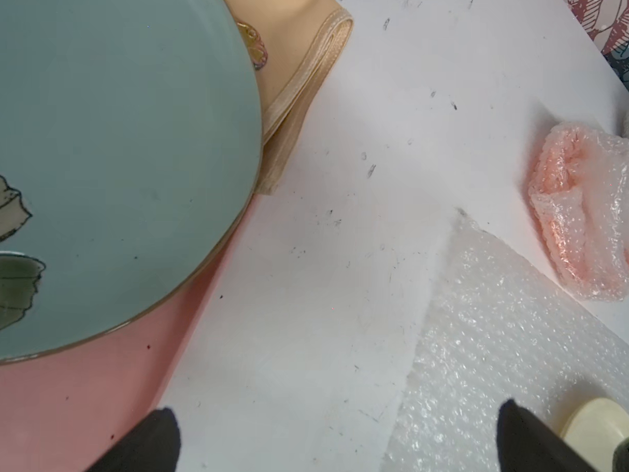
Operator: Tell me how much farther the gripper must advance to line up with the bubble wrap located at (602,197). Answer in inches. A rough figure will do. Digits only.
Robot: 8
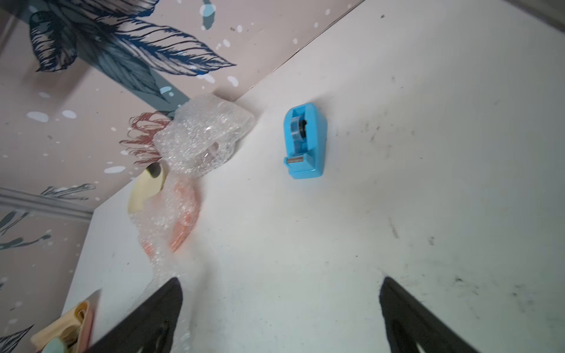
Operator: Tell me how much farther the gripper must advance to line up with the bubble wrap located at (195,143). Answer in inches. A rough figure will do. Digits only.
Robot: 12
